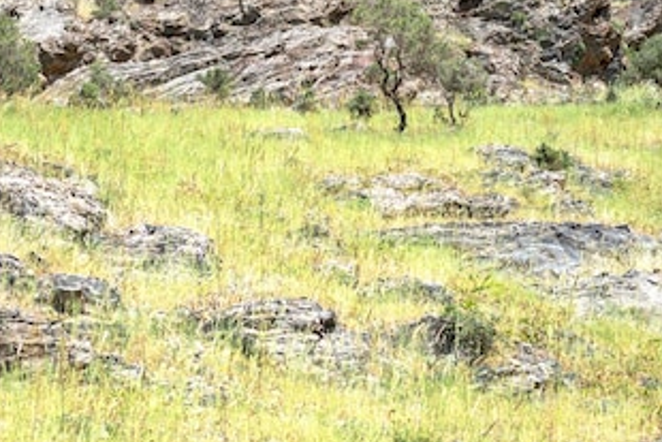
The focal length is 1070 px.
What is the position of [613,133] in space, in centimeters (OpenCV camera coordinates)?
(682, -213, 2622)

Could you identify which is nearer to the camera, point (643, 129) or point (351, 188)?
point (351, 188)

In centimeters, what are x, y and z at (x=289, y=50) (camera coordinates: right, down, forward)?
(-131, -537, 3344)

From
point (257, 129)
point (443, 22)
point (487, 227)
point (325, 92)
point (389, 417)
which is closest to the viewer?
point (389, 417)

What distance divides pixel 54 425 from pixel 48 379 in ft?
5.16

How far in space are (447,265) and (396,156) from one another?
750cm

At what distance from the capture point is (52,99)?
30.8m

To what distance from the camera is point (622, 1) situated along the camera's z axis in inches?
1746

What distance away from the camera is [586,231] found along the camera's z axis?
52.3 ft

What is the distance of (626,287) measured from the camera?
13771 mm

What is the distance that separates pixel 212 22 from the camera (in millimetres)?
36258

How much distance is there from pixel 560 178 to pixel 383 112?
966 cm

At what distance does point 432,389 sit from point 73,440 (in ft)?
13.7

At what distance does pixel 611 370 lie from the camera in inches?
440

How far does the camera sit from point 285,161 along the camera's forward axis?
67.1 ft

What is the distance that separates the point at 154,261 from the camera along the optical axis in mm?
12524

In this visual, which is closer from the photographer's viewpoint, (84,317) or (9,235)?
(84,317)

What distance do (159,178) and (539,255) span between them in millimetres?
6246

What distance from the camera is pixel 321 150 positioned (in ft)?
71.2

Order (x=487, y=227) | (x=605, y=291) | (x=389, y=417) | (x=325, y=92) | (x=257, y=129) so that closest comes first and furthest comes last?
(x=389, y=417) < (x=605, y=291) < (x=487, y=227) < (x=257, y=129) < (x=325, y=92)

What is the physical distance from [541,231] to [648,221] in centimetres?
325

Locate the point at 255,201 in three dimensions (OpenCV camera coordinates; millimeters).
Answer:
(-1209, -308, 16997)
